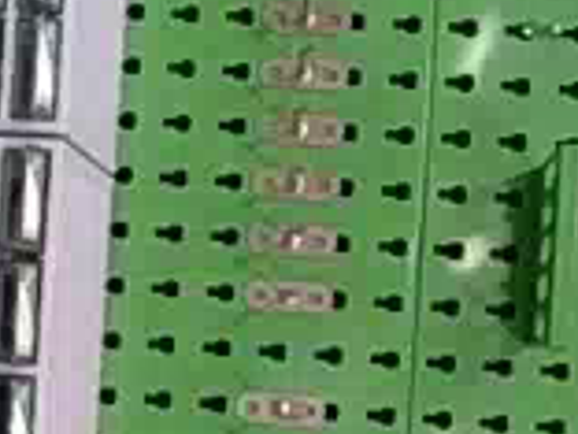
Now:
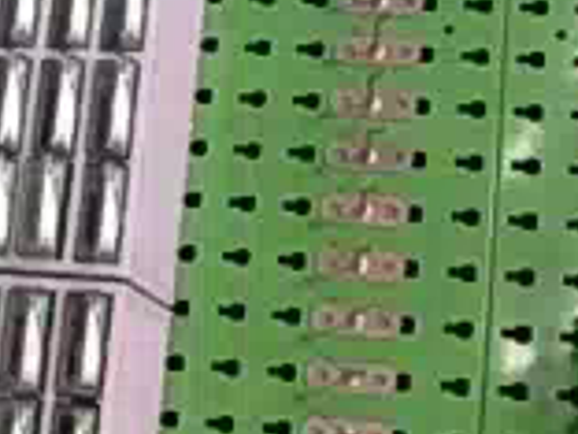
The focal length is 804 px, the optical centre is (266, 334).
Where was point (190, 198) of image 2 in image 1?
[129, 64]
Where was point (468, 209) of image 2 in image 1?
[406, 72]
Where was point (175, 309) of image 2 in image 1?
[117, 176]
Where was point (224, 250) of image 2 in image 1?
[164, 116]
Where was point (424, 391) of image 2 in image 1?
[363, 252]
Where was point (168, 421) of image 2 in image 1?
[114, 286]
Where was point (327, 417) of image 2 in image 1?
[269, 279]
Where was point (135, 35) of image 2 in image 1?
out of view
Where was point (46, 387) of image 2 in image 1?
out of view
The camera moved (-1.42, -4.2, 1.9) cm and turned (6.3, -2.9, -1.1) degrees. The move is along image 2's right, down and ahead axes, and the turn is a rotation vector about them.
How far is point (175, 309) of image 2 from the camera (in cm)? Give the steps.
In image 1: (117, 176)
Lens distortion: small
Without the rotation = (117, 176) rotated by (-6.3, 2.9, 1.1) degrees = (163, 265)
Shift in y = 265 − 309 = -44 px
Pixels from centre = 265 − 334 = -69 px
Depth = (focal length × move down − pixels from centre × move ahead) ÷ shift = (804 × (-4.2) − (-69) × 1.9) ÷ (-44) = (-3376.8 − (-131.1)) ÷ (-44) = -3245.7 ÷ (-44) = 73.8 cm
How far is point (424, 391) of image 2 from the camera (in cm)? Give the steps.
In image 1: (363, 252)
Lens distortion: small
Without the rotation = (363, 252) rotated by (-6.3, 2.9, 1.1) degrees = (405, 343)
Shift in y = 343 − 391 = -48 px
Pixels from centre = 343 − 334 = 9 px
Depth = (focal length × move down − pixels from centre × move ahead) ÷ shift = (804 × (-4.2) − 9 × 1.9) ÷ (-48) = (-3376.8 − 17.1) ÷ (-48) = -3393.9 ÷ (-48) = 70.7 cm
